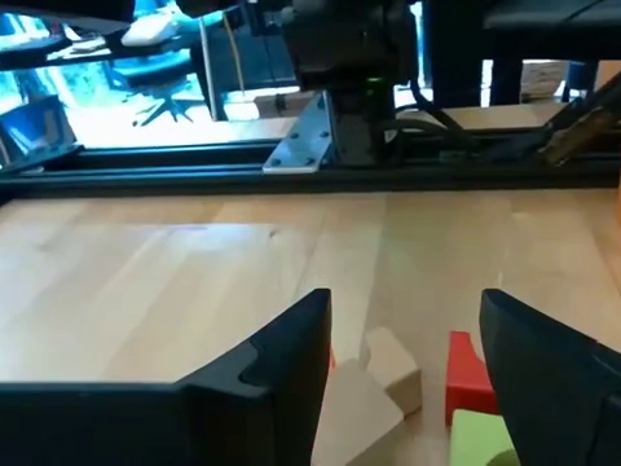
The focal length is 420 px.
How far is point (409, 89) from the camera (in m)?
0.322
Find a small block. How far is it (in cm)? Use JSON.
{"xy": [393, 369], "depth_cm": 17.6}
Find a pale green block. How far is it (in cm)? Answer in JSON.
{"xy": [479, 438], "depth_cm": 14.8}
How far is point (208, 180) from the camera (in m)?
0.370
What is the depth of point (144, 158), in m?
0.432
